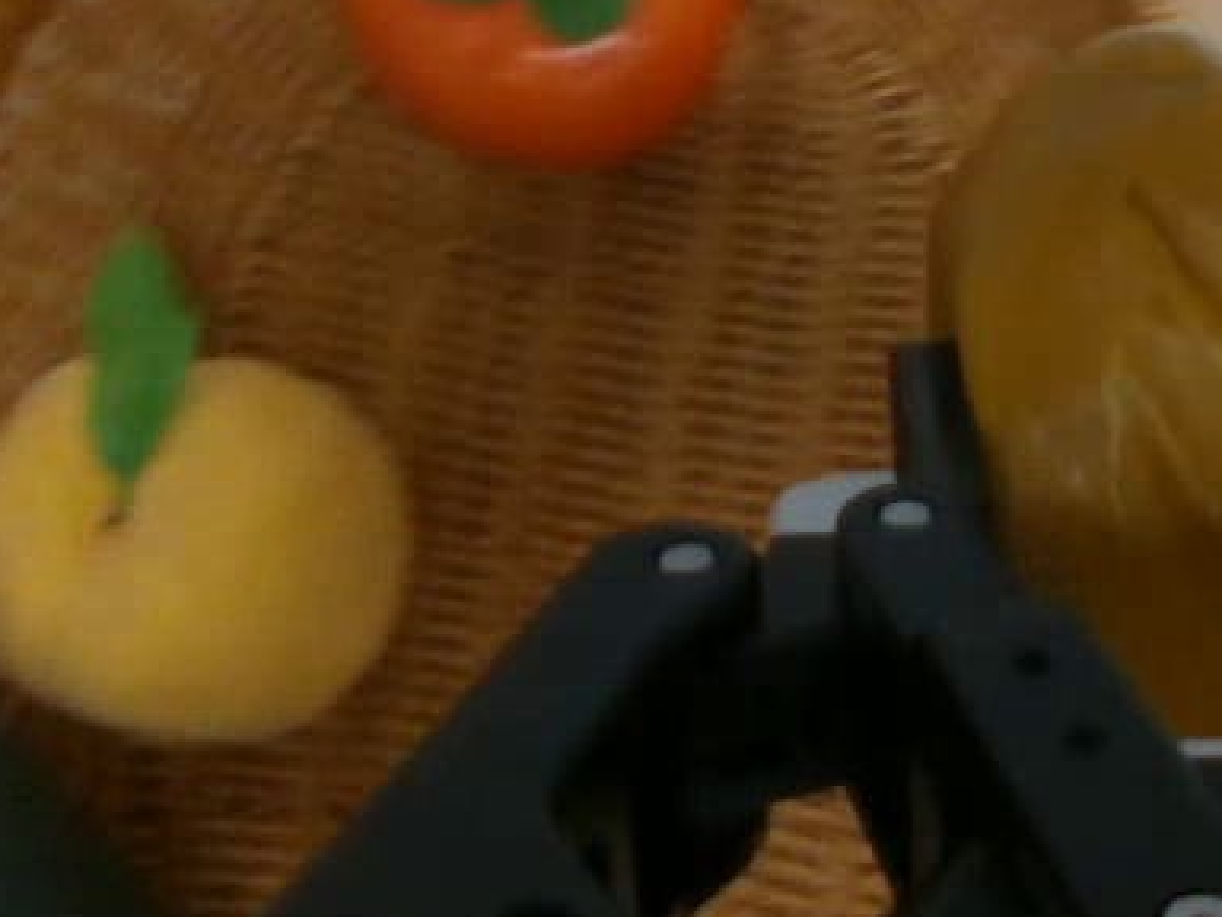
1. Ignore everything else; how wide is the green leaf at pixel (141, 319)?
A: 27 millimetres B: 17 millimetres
B
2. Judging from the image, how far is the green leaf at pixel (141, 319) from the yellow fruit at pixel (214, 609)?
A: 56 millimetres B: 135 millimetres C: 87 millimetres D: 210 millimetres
A
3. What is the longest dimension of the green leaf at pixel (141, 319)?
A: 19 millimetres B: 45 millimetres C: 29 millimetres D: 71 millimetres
B
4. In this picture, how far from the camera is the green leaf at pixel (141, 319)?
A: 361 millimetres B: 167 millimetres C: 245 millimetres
A
